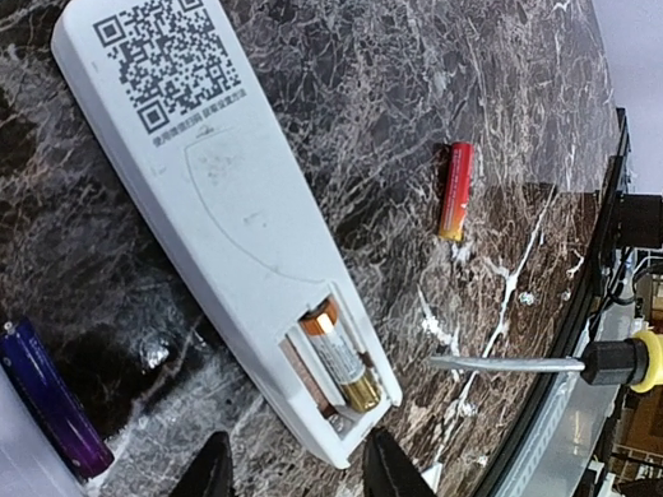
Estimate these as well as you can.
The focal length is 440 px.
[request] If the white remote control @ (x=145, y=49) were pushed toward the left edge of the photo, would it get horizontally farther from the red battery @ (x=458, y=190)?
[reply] yes
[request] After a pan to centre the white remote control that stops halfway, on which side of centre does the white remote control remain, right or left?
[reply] left
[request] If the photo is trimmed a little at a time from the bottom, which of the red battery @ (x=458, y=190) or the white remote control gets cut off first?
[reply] the red battery
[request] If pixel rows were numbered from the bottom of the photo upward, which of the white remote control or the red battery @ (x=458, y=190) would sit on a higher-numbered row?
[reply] the white remote control
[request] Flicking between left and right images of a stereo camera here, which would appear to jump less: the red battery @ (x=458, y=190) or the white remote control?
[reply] the red battery
